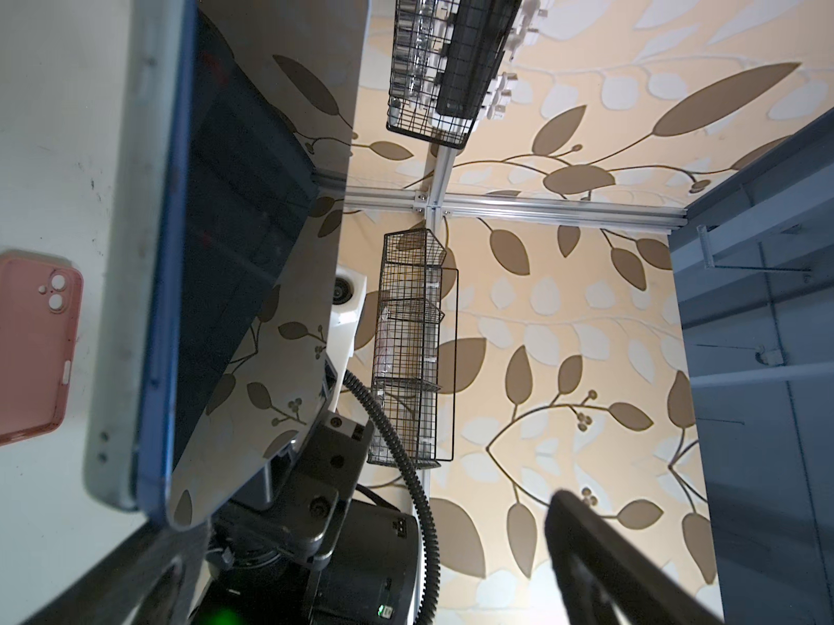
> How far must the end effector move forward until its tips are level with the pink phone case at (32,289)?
approx. 0.229 meters
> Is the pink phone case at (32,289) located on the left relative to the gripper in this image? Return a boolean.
true
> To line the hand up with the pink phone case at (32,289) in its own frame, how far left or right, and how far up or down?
0.312 meters to the left, then 0.038 meters down
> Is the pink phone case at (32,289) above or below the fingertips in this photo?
above
